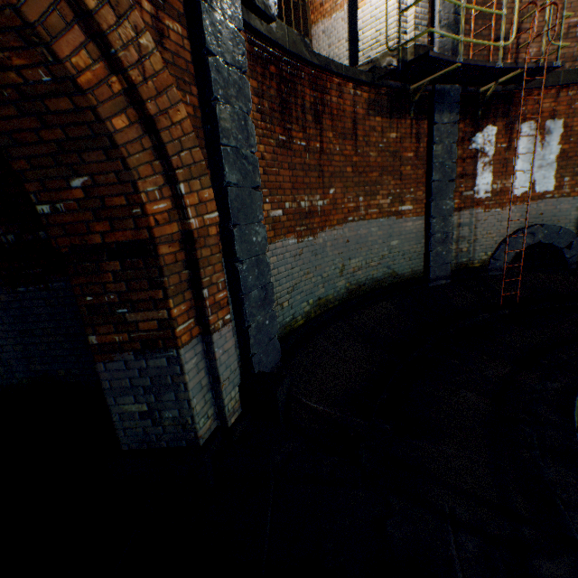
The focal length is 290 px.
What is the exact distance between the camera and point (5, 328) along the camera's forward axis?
11.4 ft

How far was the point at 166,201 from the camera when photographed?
95.5 inches

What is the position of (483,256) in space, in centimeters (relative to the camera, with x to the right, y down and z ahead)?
(503, -85, 748)

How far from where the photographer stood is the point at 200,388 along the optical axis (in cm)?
291

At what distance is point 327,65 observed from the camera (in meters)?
4.55

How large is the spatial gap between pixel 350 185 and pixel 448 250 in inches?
127

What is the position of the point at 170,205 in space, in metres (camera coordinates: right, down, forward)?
(-1.01, -0.71, 2.46)

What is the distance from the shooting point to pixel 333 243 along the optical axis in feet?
17.7

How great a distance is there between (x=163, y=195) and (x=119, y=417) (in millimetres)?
2204

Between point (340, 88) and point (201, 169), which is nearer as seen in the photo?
point (201, 169)

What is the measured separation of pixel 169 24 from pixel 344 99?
137 inches

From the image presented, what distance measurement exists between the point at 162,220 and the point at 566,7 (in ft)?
31.3

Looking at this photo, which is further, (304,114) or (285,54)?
(304,114)

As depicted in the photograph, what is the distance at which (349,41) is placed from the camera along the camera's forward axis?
6965 millimetres

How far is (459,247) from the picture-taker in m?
7.29

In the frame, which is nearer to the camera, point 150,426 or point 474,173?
point 150,426

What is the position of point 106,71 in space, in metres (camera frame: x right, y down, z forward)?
(-1.20, -1.43, 1.90)

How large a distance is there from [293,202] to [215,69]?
6.73 feet

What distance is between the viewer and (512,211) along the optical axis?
23.7 ft

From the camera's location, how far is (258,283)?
138 inches

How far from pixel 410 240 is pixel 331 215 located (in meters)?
2.56

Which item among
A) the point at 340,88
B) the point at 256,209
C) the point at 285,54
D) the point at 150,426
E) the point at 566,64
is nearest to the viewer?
the point at 150,426

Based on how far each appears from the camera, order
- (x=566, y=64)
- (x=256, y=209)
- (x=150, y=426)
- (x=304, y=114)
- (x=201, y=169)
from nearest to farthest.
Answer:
(x=201, y=169) → (x=150, y=426) → (x=256, y=209) → (x=304, y=114) → (x=566, y=64)
